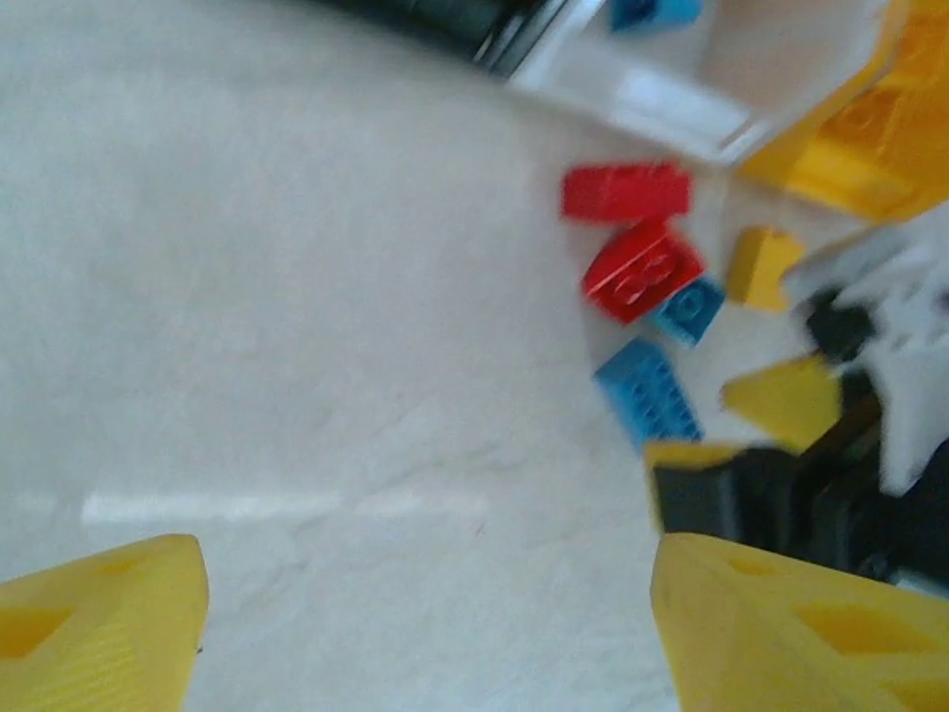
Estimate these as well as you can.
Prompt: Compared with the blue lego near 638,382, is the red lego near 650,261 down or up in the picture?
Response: up

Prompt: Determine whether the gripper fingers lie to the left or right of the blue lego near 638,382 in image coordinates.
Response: left

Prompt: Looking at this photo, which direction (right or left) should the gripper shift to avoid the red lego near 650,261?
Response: left

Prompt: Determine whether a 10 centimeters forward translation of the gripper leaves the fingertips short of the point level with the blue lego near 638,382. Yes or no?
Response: Yes

